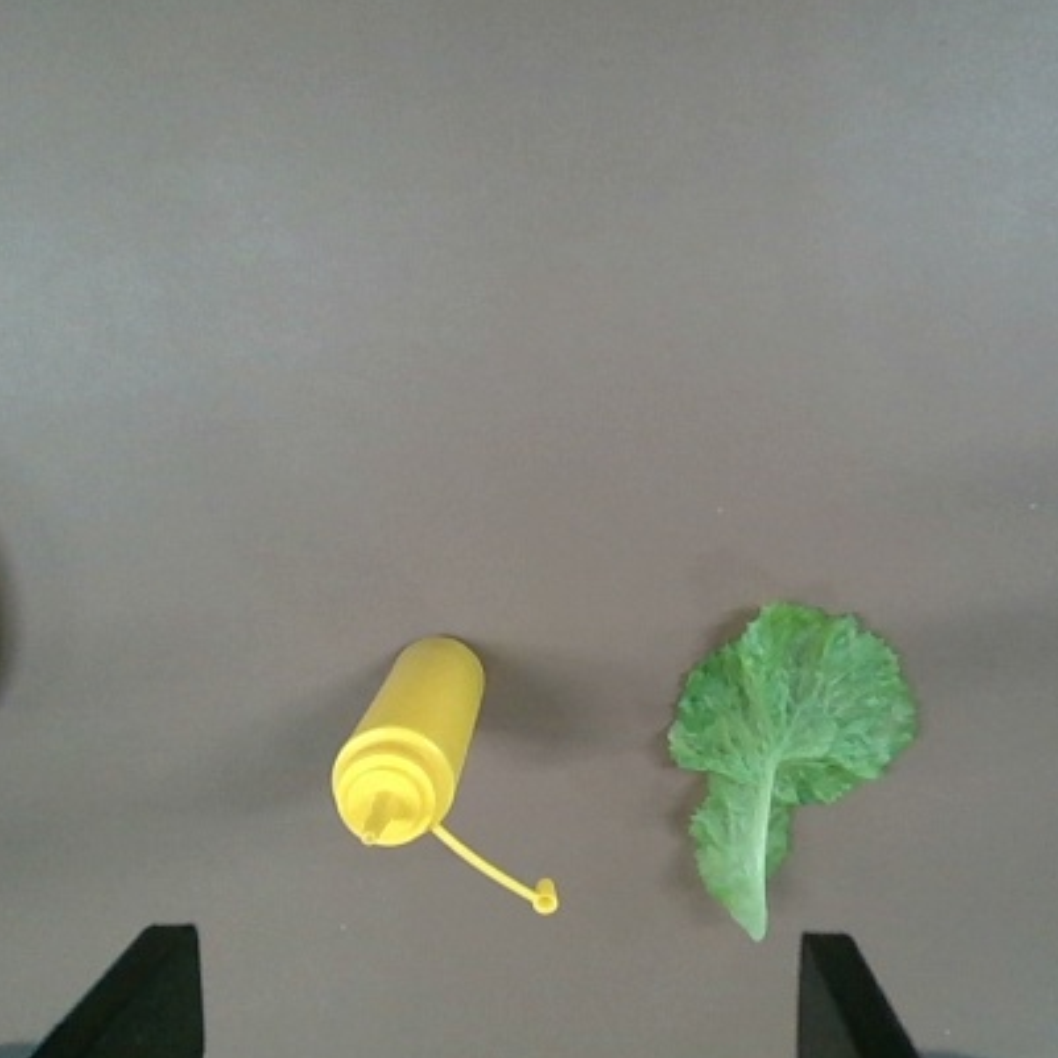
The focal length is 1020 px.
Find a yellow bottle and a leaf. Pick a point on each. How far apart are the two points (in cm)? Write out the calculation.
Yellow bottle: at (397, 771), depth ≈ 38.1 cm
Leaf: at (795, 713), depth ≈ 51.2 cm
Offset in the image plane ≈ 17.7 cm
Depth offset = 51.2 - 38.1 = 13.1 cm
Distance = √(offset in the image plane² + depth offset²) = √(17.7² + 13.1²) = 22.0 cm
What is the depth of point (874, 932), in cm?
56.2
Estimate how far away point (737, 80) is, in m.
0.459
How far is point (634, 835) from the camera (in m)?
0.548
